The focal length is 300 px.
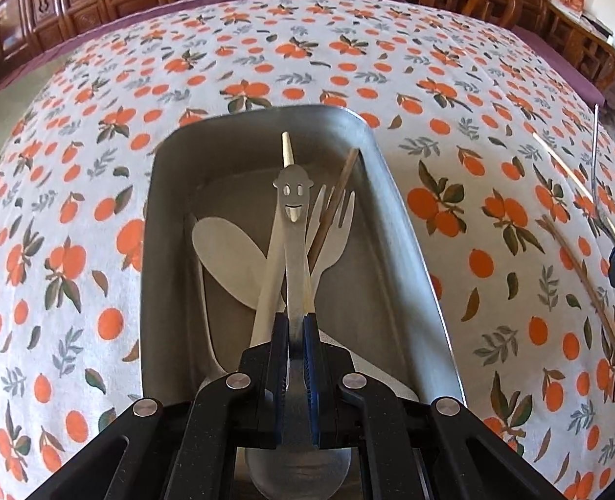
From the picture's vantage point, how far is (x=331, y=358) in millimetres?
94

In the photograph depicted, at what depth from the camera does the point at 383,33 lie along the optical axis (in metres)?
0.342

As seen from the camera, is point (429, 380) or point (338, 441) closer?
point (338, 441)

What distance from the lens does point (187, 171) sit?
175 millimetres

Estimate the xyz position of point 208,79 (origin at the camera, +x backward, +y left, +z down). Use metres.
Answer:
(-0.273, 0.105, -0.183)

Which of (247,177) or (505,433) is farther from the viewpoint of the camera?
(247,177)

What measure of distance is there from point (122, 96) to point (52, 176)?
0.124 metres

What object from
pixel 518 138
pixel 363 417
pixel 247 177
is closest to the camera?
pixel 363 417

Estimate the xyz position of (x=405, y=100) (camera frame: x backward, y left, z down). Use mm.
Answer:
(-260, -98, -147)

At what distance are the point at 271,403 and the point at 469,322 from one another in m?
0.143

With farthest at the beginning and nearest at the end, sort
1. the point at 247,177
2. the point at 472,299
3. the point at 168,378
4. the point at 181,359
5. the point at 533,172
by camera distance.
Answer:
1. the point at 533,172
2. the point at 247,177
3. the point at 472,299
4. the point at 181,359
5. the point at 168,378

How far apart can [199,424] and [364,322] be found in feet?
0.388

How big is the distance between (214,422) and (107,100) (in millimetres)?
368

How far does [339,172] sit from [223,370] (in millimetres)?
147

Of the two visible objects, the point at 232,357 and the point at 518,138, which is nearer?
the point at 232,357

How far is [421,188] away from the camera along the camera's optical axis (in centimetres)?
20.9

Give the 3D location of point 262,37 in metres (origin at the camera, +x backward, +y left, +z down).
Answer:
(-0.322, 0.057, -0.280)

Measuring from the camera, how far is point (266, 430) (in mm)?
66

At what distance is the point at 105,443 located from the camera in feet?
0.164

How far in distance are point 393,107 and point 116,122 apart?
27.7cm

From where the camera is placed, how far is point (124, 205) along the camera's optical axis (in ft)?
0.646

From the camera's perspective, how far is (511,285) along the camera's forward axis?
0.175 metres

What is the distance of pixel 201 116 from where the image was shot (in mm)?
241
